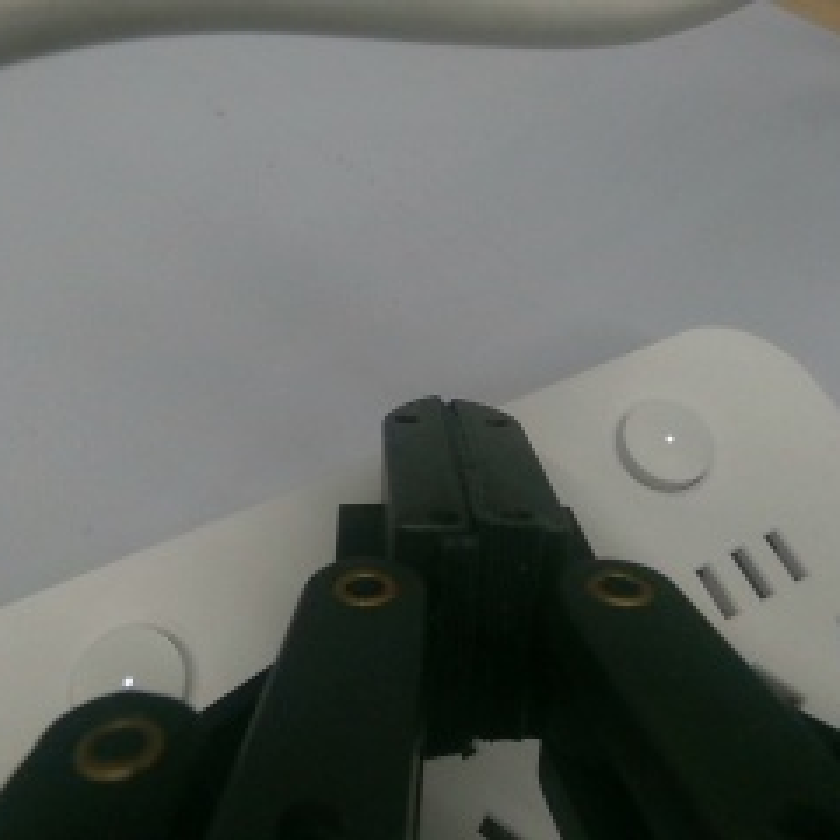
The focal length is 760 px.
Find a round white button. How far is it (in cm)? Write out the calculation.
Location: (666, 446)
Edges: (622, 432), (708, 460)
Apparent size = sqrt((708 - 622)**2 + (460 - 432)**2) = 90 px
Actual size ~ 1.4 cm
Depth = focal length * actual size / apparent size = 760 * 1.4 / 90 = 11.8 cm
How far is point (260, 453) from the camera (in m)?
0.149
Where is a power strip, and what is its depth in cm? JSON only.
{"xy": [722, 481], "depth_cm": 11.9}
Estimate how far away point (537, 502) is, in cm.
7.8
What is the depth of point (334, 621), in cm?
6.6
